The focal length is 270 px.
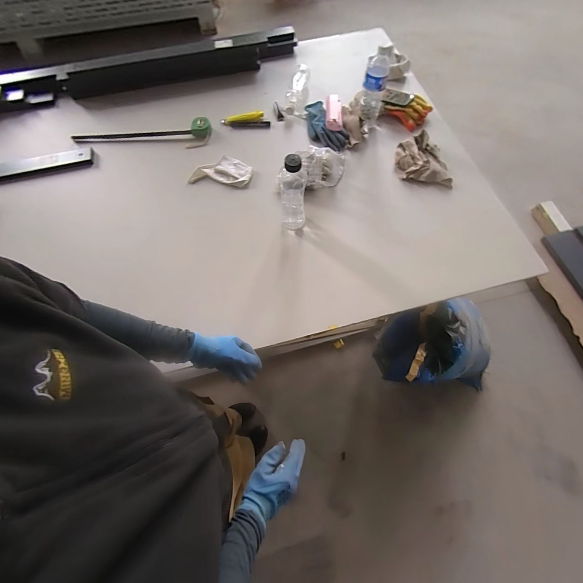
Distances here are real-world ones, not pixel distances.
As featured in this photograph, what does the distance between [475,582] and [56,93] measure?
256.0 cm

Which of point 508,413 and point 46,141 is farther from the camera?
point 508,413

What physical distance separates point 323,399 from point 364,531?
0.55 m

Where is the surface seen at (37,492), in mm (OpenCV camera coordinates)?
(-161, 128, 174)

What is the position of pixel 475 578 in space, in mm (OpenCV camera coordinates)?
(750, 1170, 1111)

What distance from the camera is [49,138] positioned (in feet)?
3.58

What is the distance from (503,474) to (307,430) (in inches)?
36.00

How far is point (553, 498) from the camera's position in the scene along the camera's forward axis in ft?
3.96

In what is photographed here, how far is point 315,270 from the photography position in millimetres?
757

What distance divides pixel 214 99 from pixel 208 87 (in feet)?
0.15

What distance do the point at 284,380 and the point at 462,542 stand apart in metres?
1.01

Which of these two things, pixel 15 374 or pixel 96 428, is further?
pixel 96 428

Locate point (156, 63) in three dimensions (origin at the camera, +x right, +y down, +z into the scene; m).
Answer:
(-0.524, -0.883, 1.059)

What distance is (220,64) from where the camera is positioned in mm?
1081

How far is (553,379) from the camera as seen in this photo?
1388mm

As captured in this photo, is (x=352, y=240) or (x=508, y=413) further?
(x=508, y=413)

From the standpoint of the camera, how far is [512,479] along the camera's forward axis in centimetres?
125.1

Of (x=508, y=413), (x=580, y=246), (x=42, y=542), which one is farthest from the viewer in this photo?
(x=580, y=246)

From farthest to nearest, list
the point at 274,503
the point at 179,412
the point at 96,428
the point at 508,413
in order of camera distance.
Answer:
the point at 508,413 → the point at 274,503 → the point at 179,412 → the point at 96,428

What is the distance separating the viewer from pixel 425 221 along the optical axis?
0.81 meters

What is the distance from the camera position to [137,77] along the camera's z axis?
1.09 metres

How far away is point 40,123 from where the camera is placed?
1.08 m

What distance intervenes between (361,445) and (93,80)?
1941 millimetres
